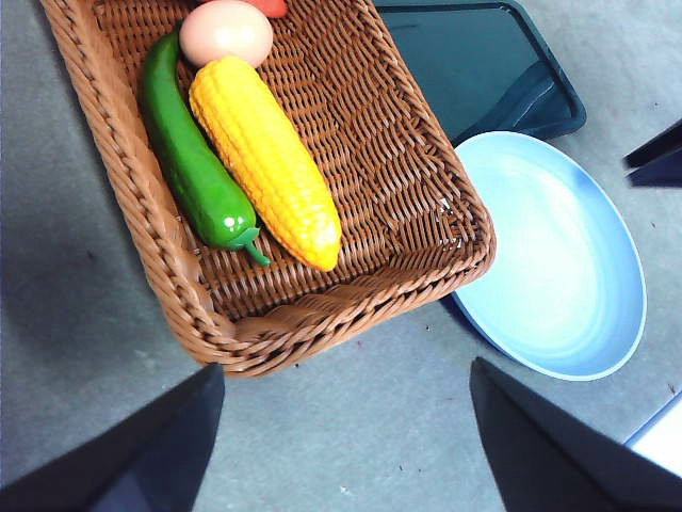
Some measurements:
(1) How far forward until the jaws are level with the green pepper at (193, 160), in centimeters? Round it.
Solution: 17 cm
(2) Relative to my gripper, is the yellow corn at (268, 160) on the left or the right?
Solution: left
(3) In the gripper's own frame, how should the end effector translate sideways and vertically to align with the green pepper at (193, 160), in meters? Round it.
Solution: left by 0.09 m; up by 0.03 m
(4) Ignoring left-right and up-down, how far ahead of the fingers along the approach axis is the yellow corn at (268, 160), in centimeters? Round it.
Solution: 17 cm
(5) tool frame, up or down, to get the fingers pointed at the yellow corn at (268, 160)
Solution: up
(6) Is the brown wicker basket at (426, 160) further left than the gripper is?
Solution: no
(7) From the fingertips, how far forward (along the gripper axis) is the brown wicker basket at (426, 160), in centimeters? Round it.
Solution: 22 cm
